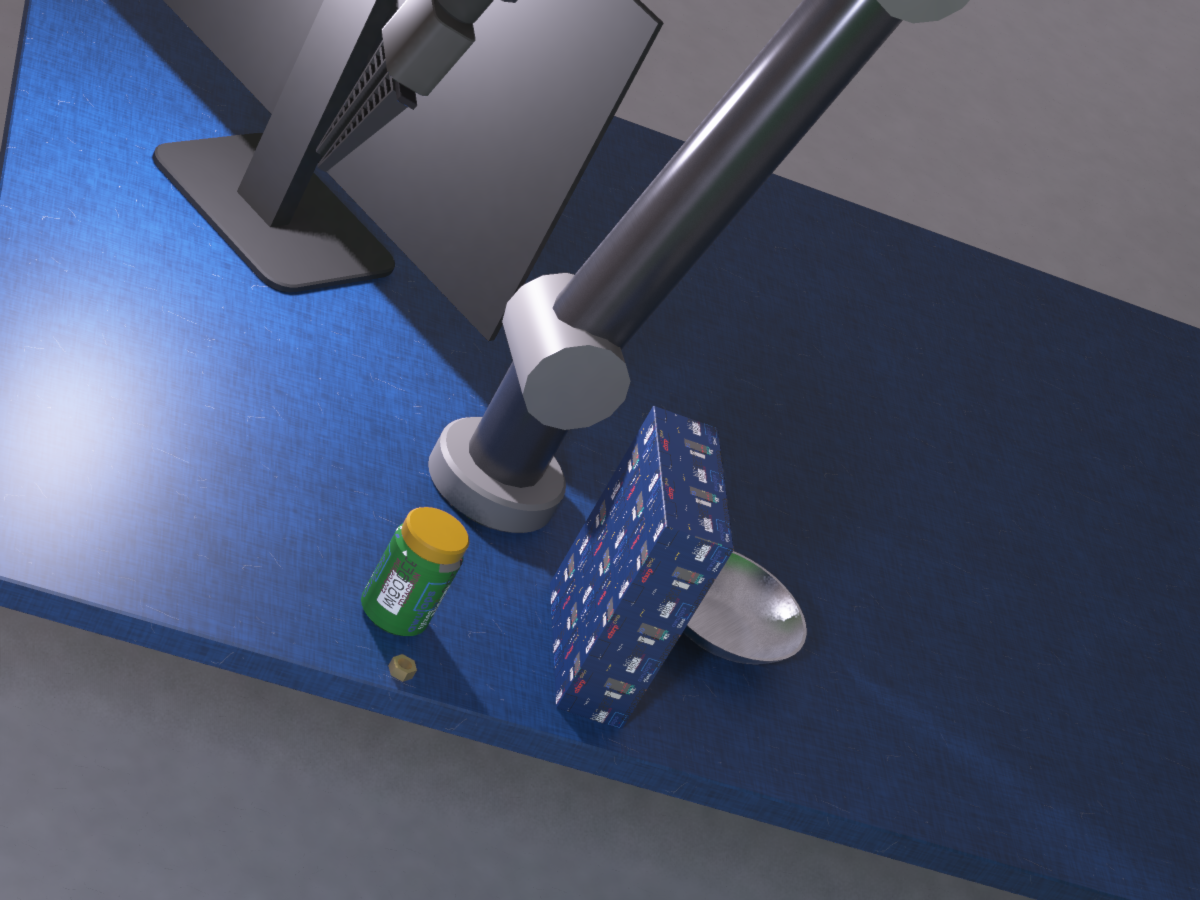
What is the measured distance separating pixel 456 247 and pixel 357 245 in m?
0.196

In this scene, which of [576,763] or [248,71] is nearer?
[576,763]

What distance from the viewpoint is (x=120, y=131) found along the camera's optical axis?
281.4cm

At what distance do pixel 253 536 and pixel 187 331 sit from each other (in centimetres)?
26.8

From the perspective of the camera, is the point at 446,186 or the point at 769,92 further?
the point at 446,186

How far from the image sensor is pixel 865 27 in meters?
2.335

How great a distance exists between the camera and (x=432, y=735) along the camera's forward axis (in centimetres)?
331.0

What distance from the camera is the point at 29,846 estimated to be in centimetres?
290.9

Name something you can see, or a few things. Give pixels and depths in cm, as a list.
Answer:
- jar (415, 572): 236.4 cm
- nut (402, 667): 238.1 cm

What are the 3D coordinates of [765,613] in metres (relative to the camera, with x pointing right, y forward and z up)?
(0.151, 2.648, -0.149)

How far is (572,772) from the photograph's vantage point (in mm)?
3369

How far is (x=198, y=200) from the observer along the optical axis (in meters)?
2.763

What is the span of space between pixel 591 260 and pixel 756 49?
2683mm

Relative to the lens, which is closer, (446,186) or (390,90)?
(390,90)

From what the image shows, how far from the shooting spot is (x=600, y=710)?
2432 millimetres

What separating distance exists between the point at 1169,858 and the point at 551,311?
0.764 meters

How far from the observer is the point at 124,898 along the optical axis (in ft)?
9.552

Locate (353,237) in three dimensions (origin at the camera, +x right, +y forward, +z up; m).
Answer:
(-0.241, 2.833, 0.208)
